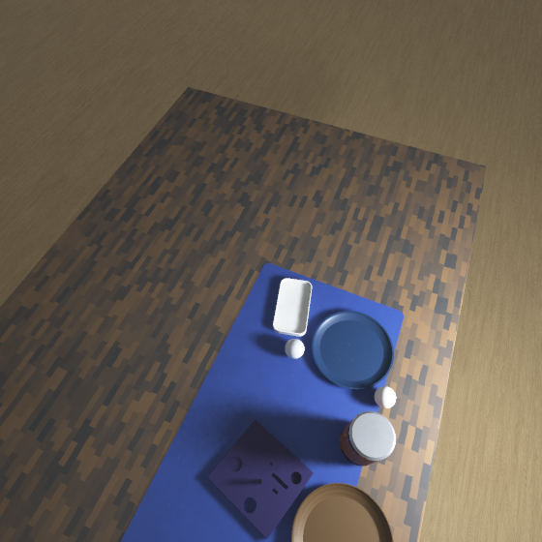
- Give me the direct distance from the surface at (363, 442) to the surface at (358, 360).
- 0.201 metres
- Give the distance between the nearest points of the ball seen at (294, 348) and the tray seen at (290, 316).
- 0.016 metres
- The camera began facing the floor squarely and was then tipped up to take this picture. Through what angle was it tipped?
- 31 degrees
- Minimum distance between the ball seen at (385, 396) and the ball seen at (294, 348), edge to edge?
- 0.154 metres
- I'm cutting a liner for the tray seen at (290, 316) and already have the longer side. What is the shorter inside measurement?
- 0.067 metres
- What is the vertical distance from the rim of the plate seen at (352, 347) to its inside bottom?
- 0.009 metres
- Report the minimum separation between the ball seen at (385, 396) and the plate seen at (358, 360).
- 0.009 metres
